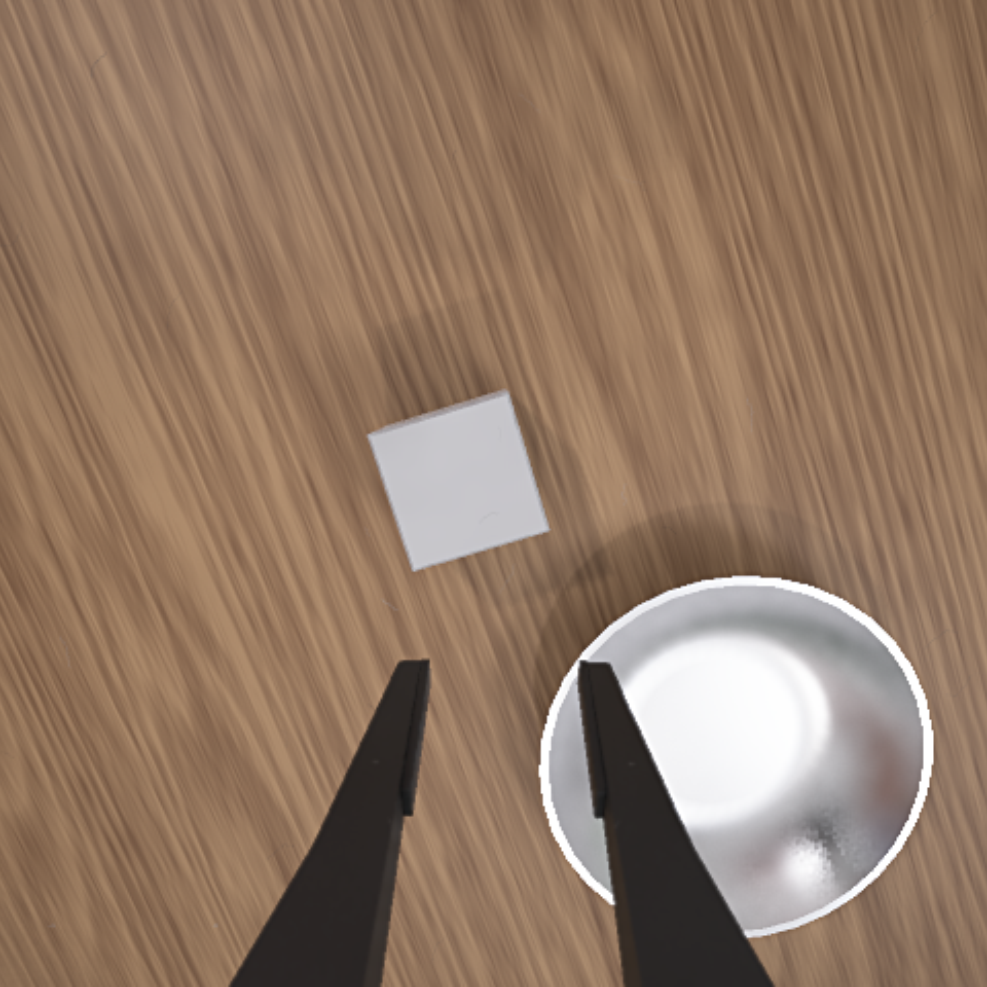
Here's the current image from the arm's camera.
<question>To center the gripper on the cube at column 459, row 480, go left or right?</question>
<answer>left</answer>
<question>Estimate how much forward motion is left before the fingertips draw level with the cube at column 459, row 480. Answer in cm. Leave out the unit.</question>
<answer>8.4</answer>
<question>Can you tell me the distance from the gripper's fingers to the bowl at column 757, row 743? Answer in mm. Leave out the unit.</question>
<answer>179</answer>
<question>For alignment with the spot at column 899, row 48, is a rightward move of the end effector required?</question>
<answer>Yes</answer>
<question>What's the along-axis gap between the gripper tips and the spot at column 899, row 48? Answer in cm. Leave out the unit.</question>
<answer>17.5</answer>
